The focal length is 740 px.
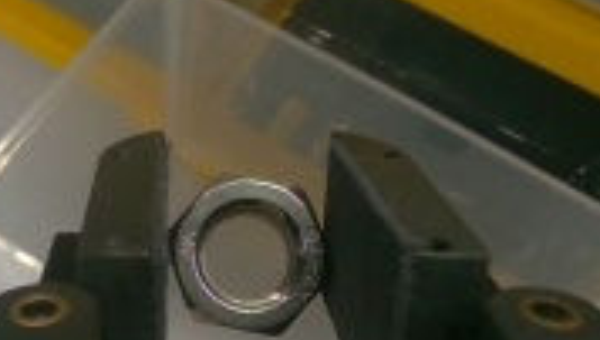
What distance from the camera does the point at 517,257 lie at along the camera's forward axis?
169mm

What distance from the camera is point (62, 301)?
70mm

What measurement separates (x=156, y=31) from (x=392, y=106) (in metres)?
0.055

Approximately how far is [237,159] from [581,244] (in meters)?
0.088

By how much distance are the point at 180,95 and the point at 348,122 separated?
5.0 centimetres

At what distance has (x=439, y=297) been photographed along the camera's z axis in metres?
0.078

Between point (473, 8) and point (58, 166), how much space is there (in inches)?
3.46

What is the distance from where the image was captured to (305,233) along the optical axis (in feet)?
0.320

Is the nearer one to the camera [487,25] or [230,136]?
[487,25]

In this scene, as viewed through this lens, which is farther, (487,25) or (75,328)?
(487,25)

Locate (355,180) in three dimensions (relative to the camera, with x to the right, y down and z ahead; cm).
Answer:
(0.6, 0.1, 9.3)

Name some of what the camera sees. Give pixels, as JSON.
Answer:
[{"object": "pulled-out clear drawer", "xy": [143, 119]}, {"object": "silver hex nut", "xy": [244, 257]}]

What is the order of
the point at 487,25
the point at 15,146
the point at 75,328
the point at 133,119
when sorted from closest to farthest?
the point at 75,328 → the point at 15,146 → the point at 487,25 → the point at 133,119

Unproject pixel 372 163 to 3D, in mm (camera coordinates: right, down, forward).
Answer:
(9, -1, 97)

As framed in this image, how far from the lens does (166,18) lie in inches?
6.43

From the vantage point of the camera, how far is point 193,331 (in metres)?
0.220

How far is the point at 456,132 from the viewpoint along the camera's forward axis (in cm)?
15.0

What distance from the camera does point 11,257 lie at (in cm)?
11.6
